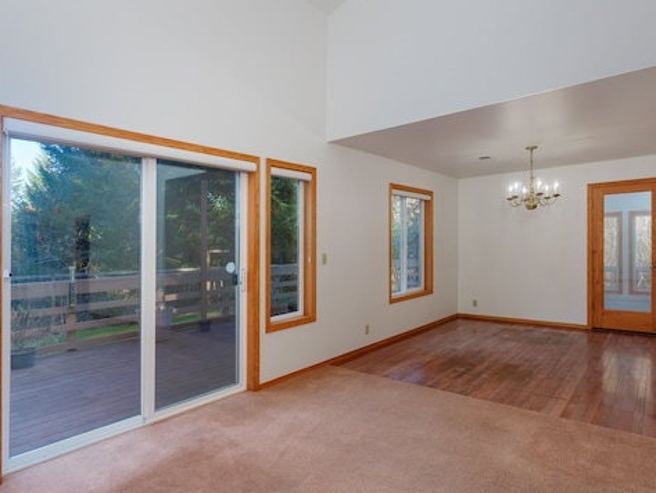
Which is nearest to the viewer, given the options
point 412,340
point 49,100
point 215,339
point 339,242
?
point 49,100

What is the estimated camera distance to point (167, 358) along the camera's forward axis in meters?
3.18

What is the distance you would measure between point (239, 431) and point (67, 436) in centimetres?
111

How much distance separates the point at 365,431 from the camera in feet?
9.45

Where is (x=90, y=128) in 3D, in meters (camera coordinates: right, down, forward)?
(-1.54, -0.77, 2.64)

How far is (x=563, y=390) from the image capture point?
12.0ft

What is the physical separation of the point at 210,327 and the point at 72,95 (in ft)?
6.52

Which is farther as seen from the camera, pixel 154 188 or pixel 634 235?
pixel 634 235

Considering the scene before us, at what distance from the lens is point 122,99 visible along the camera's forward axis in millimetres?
2809

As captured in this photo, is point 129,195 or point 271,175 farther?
point 271,175

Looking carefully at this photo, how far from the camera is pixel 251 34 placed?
3.70 m

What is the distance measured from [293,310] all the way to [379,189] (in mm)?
2014

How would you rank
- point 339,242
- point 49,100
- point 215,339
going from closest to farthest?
point 49,100, point 215,339, point 339,242

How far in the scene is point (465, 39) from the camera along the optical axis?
3543 mm

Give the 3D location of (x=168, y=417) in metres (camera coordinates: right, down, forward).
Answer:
(-1.23, 1.32, 3.09)

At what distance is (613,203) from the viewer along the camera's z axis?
5.94 meters

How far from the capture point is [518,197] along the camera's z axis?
6.55m

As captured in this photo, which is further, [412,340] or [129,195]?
[412,340]

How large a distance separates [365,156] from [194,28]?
8.02 feet

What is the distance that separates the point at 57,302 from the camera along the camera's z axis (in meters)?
2.60

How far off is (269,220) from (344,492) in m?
2.42

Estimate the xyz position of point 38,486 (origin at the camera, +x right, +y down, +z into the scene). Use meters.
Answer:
(-1.62, 1.34, 2.23)

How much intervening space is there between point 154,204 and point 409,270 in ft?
13.5
